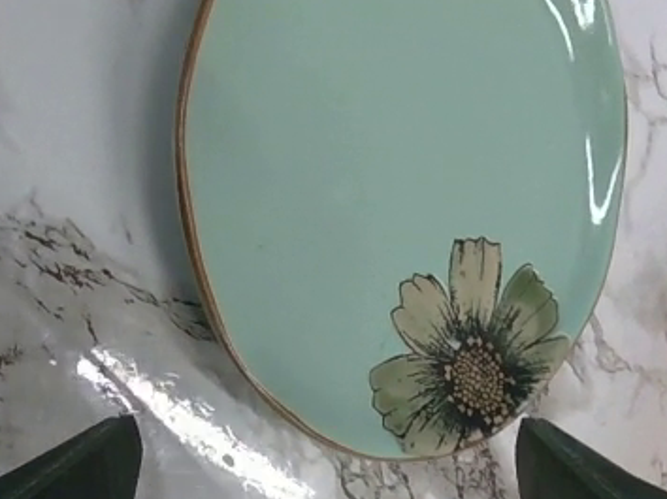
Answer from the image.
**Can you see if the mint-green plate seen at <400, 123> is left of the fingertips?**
No

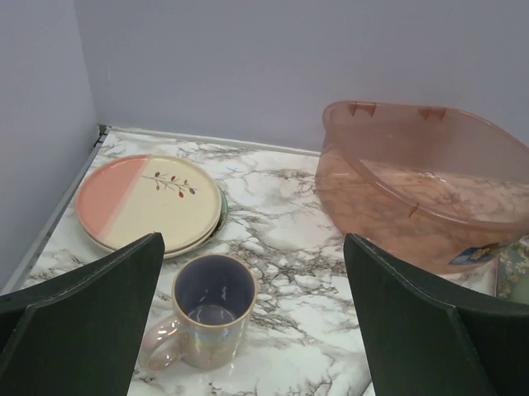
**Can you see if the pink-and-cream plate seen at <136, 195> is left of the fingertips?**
Yes

